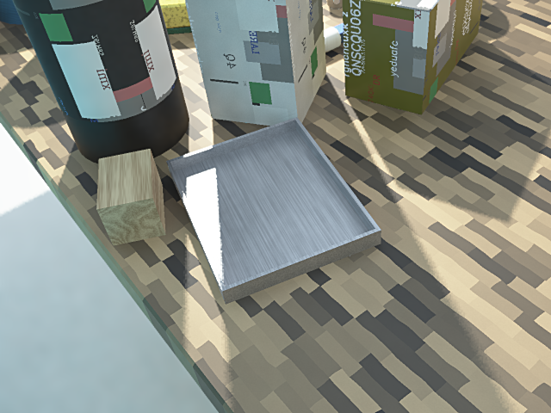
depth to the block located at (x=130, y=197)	14.3 inches
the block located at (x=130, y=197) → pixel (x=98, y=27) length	4.1 inches
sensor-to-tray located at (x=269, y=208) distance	15.2 inches
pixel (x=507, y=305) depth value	12.6 inches
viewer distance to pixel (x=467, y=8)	17.9 inches
